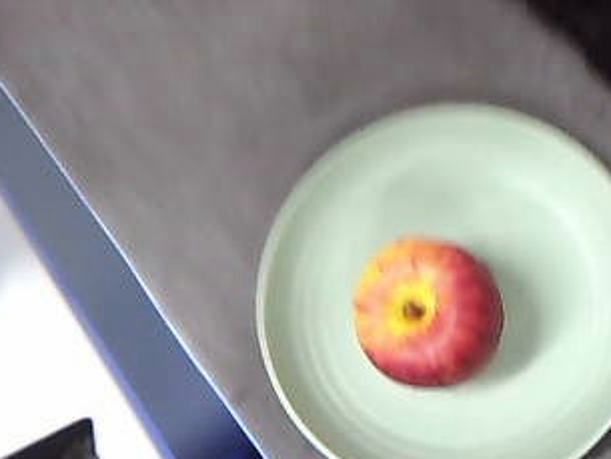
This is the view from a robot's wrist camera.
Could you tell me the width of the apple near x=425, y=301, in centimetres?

The apple near x=425, y=301: about 6.8 centimetres.

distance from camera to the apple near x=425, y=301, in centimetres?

Close to 41.0 centimetres.

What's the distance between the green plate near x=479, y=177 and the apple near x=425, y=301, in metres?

roughly 0.104 metres

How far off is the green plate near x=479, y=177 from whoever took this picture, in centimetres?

Close to 48.6 centimetres.

